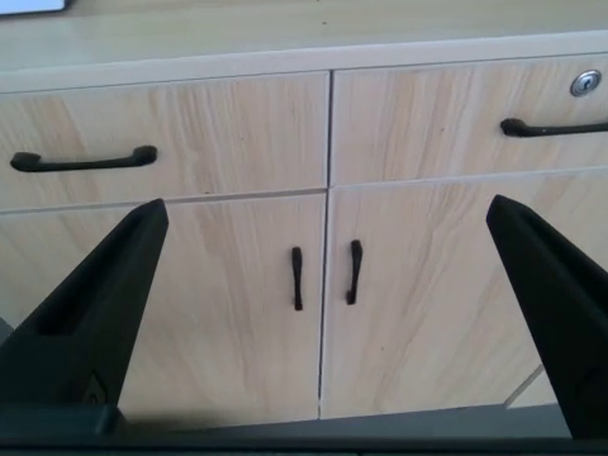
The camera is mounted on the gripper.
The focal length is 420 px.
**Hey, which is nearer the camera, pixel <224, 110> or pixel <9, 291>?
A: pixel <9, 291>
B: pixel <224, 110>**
B

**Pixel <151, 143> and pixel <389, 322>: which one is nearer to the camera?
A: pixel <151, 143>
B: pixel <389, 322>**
A

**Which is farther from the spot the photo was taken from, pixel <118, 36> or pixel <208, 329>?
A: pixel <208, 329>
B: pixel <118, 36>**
A

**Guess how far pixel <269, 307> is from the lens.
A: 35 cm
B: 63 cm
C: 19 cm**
B

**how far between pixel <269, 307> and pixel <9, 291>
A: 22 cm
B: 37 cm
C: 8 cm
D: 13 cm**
B

